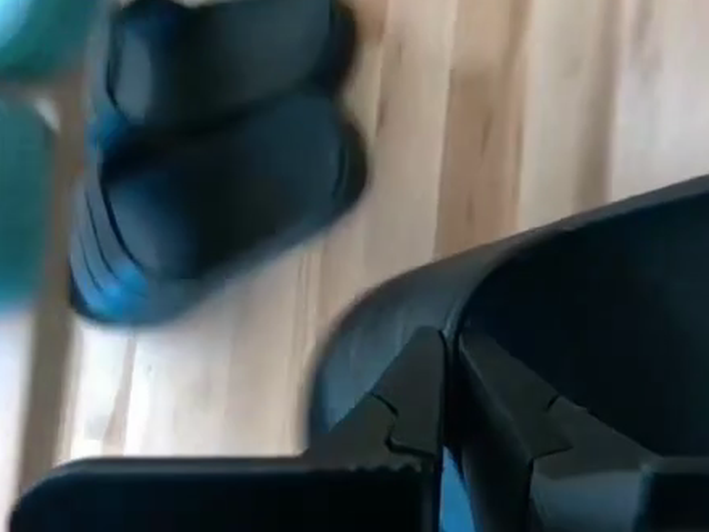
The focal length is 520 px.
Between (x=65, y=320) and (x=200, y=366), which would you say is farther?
(x=65, y=320)

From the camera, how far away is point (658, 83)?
9.00 inches

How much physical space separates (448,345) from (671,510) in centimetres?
6.0

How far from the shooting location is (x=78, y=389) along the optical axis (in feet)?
1.36

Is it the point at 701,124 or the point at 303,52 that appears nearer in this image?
the point at 701,124

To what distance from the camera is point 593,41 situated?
0.803ft

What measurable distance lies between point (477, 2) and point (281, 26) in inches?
4.64

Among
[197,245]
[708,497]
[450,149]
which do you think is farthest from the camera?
[197,245]

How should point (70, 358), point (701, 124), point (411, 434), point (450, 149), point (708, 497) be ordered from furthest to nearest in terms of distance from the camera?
point (70, 358) → point (450, 149) → point (701, 124) → point (411, 434) → point (708, 497)

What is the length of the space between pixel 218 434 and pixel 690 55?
0.34 meters

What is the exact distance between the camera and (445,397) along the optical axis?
0.07 meters

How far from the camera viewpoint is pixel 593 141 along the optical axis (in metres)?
0.24

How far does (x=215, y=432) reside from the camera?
0.34 metres

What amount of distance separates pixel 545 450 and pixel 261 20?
328mm

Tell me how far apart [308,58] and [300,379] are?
7.37 inches

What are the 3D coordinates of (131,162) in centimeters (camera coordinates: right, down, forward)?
(-13.9, -6.5, 34.3)

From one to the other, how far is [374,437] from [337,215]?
245mm

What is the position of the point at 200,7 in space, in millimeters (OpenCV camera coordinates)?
(-97, -165, 343)

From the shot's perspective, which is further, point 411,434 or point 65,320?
point 65,320

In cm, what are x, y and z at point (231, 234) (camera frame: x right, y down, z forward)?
(-7.1, -1.8, 31.5)

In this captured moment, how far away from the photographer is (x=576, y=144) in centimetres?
24.5

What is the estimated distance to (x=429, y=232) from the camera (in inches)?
11.04

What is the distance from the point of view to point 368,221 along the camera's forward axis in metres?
0.30
